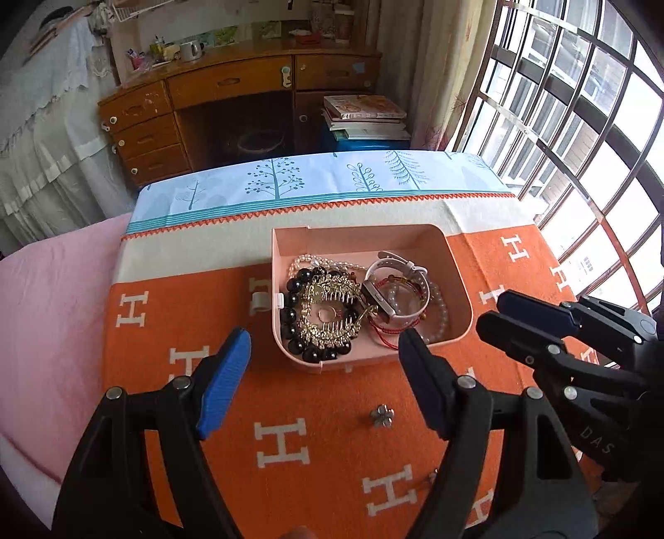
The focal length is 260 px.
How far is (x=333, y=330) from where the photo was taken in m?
0.226

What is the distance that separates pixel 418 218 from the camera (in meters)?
0.325

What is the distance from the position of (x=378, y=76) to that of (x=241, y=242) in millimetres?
973

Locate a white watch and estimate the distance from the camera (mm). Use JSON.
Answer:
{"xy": [399, 286], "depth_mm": 260}

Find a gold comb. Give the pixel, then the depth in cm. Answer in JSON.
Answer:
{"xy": [335, 338], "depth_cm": 22.0}

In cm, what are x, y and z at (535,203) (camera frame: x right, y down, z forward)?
(63.3, -17.1, 56.5)

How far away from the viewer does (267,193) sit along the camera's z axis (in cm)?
34.1

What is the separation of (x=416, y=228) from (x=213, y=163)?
1262 millimetres

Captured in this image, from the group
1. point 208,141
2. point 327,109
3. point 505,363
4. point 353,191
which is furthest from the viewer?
point 208,141

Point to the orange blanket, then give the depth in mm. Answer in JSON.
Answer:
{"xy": [291, 456], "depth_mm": 171}

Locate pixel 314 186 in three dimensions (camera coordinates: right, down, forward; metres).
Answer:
(-0.016, -0.104, 0.351)

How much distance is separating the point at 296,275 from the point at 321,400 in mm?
124

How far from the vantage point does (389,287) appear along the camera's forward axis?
0.258 meters

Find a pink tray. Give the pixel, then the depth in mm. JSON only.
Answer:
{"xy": [452, 266], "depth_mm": 235}

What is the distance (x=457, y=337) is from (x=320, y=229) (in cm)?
17.0

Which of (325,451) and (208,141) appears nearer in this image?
(325,451)

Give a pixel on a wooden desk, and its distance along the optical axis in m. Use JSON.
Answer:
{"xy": [233, 92], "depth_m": 0.785}

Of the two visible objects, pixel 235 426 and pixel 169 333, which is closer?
pixel 235 426

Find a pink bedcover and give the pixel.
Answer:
(50, 315)

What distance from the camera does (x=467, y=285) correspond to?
0.272m

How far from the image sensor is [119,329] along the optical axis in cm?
21.8

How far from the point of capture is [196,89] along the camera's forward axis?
72.5 centimetres

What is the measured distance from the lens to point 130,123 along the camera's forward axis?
71.7 cm
